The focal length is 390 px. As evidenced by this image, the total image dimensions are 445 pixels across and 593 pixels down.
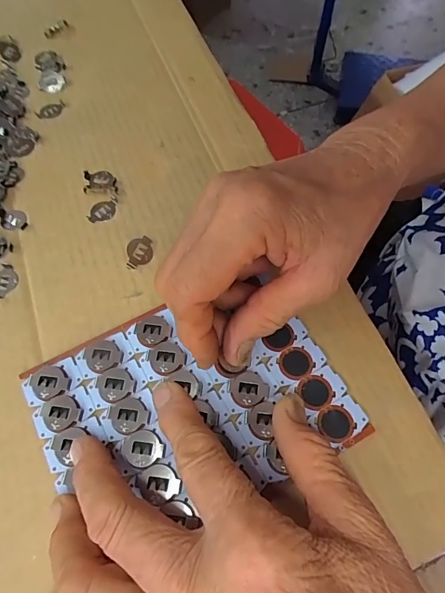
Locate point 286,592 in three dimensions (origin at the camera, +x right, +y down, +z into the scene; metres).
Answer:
(0.019, 0.087, 0.115)

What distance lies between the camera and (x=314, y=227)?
16.7cm

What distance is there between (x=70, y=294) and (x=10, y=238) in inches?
2.35

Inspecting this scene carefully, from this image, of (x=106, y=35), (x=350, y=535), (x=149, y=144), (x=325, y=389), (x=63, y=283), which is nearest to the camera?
(x=350, y=535)

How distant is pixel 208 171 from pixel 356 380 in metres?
0.17

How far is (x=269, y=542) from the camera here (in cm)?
12.1

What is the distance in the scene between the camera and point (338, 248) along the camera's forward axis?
177 mm

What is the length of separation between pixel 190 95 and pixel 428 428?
282 millimetres

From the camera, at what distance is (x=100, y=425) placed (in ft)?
0.66

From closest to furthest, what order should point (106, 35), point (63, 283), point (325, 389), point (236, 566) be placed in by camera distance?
point (236, 566)
point (325, 389)
point (63, 283)
point (106, 35)

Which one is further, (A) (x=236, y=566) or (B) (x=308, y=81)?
(B) (x=308, y=81)

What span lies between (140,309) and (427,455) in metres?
0.17

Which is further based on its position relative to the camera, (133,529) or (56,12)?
(56,12)

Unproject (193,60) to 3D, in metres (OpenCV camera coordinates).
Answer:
(-0.023, -0.195, 0.323)

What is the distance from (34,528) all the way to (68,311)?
11.1 centimetres

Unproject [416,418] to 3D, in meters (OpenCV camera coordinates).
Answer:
(0.100, 0.063, 0.203)

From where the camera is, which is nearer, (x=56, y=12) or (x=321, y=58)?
(x=56, y=12)

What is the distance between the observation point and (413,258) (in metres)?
0.27

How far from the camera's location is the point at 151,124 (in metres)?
0.29

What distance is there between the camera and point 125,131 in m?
0.29

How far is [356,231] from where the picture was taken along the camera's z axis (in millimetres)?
179

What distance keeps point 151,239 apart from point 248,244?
10.8 cm

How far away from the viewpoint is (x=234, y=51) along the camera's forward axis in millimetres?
1571
